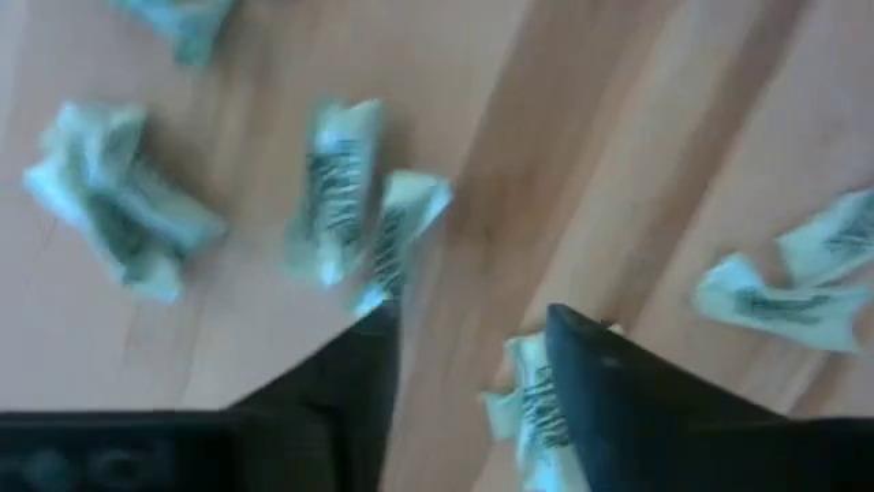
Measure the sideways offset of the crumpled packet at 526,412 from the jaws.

2.2 centimeters to the right.

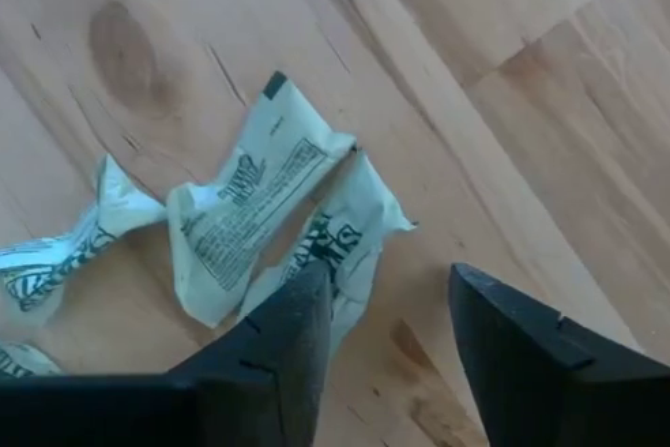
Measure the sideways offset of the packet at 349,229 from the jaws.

1.2 centimeters to the left.

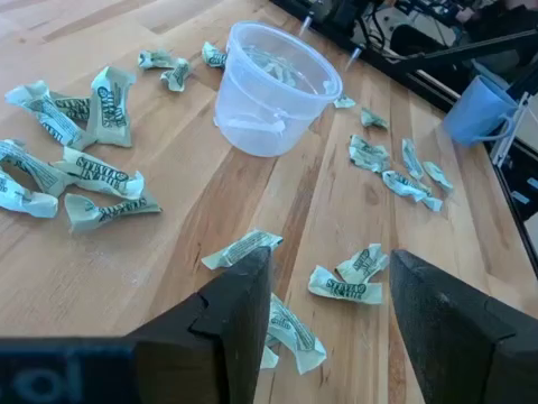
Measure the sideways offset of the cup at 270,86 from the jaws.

3.5 centimeters to the left.

